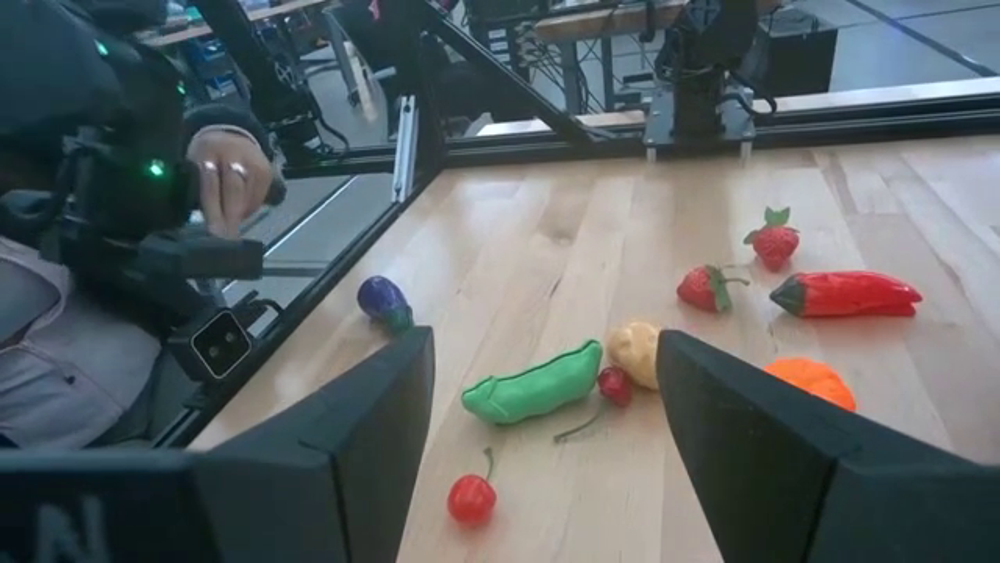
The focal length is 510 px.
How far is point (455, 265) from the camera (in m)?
0.513
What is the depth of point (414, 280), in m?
0.502
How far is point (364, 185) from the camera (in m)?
0.757
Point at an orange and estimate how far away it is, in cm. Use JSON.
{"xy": [807, 374], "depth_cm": 26.7}
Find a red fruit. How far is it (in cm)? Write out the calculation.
Position in the image: (775, 240)
Edge pixels: (763, 226), (794, 250)
Size in pixels = sqrt((794 - 763)**2 + (250 - 226)**2) = 39 px
Actual size ~ 3.0 cm
Distance = focal length * actual size / size in pixels = 510 * 3.0 / 39 = 39.2 cm
